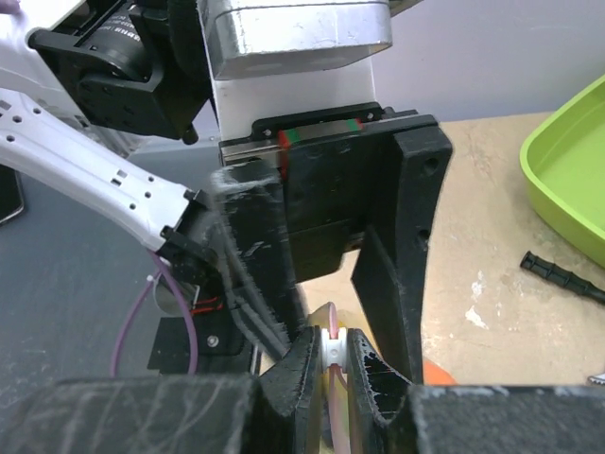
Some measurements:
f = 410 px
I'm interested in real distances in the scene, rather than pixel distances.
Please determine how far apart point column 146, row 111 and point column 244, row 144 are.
109mm
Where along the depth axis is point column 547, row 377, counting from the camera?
397mm
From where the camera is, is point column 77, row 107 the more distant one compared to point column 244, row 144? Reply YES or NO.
YES
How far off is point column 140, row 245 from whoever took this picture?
629mm
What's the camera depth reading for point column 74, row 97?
243mm
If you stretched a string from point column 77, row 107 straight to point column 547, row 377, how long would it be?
470mm
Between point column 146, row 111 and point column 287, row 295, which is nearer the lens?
point column 287, row 295
